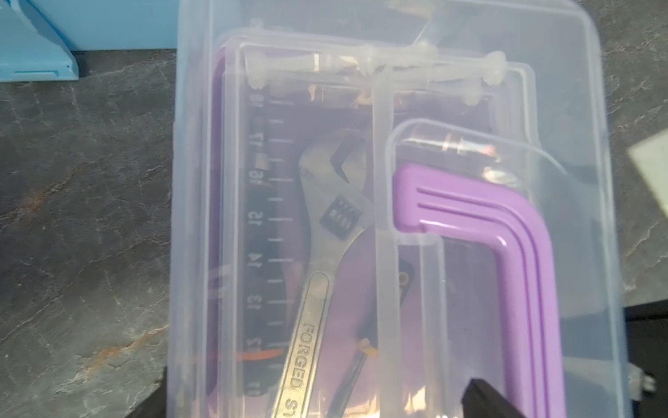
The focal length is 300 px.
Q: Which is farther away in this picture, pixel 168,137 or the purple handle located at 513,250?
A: Pixel 168,137
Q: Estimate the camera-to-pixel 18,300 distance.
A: 16.9 centimeters
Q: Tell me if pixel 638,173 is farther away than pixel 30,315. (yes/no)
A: Yes
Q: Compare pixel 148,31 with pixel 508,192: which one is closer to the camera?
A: Pixel 508,192
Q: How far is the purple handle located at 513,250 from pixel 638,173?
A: 27.8 centimeters
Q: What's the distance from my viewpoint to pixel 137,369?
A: 17.6 centimeters
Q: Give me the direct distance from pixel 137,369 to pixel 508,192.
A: 21.6 centimeters
